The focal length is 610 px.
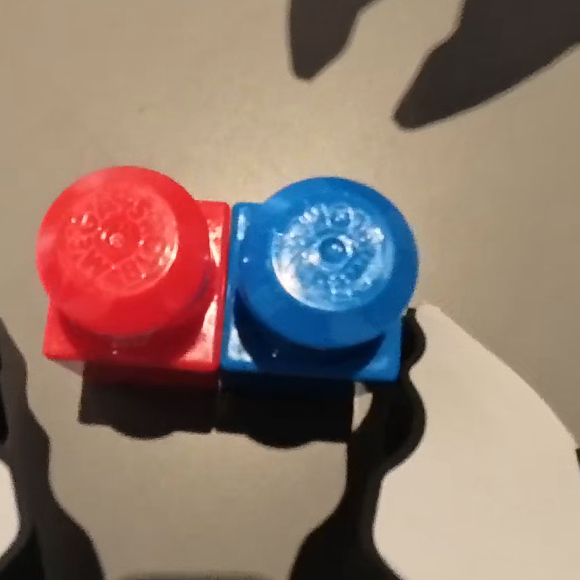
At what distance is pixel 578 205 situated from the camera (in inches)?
6.36

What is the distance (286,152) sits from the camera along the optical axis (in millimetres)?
157

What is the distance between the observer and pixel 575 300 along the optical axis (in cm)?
15.5

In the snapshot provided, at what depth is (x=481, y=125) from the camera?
16.5cm

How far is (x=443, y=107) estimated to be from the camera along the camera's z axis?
0.165 meters

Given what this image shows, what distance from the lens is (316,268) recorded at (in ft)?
0.298

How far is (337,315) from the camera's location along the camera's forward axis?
0.090 metres

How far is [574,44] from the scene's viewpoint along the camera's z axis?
17.3cm

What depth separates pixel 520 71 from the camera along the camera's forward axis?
0.170 metres
